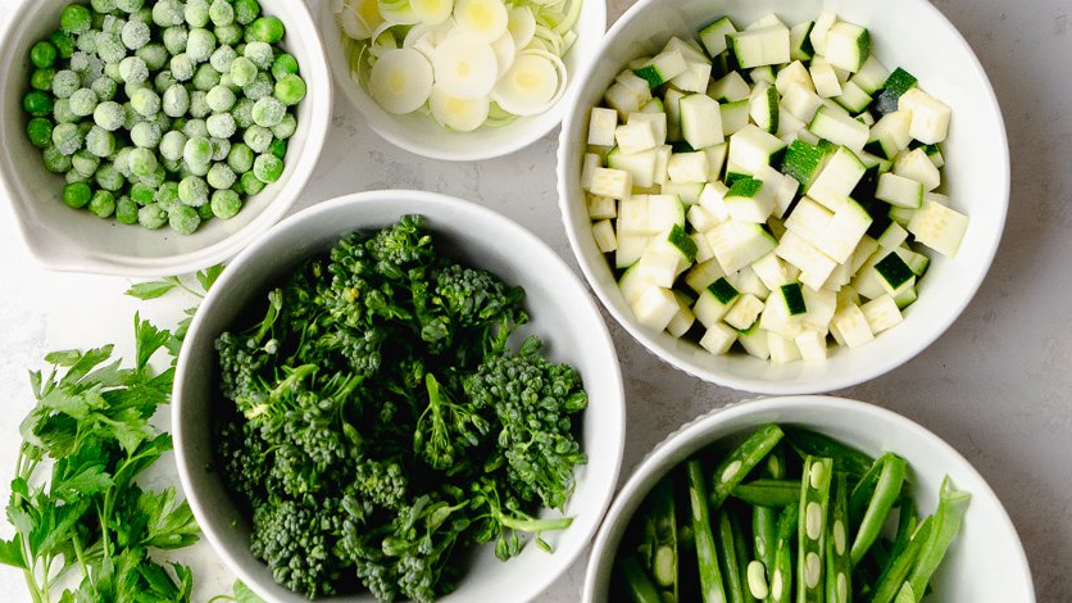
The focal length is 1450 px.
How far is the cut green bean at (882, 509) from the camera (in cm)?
48.2
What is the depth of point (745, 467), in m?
0.484
